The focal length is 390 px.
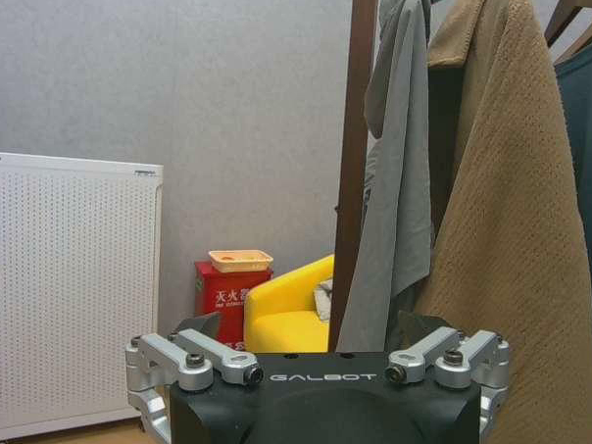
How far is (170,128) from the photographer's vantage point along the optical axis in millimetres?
1380

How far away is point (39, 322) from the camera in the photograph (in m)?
1.113

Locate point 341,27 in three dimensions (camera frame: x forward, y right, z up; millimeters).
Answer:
(1531, 180, 765)

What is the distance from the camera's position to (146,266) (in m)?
1.215

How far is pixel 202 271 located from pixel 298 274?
1.231 ft

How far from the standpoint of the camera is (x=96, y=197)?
1117 millimetres

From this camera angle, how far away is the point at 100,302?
117.3 cm

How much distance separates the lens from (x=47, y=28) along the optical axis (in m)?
1.190

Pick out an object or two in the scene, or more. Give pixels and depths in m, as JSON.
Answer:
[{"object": "yellow chair", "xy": [284, 314], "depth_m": 1.497}]

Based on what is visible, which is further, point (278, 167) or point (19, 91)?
point (278, 167)

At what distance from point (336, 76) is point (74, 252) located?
114.4 centimetres

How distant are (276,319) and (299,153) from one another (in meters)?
0.660

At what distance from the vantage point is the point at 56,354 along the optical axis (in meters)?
1.149

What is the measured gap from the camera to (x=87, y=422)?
123.0 centimetres

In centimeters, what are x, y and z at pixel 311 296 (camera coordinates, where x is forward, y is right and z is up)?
(156.4, 6.2, -30.3)

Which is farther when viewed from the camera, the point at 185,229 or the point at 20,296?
the point at 185,229

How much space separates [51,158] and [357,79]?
87.6 cm
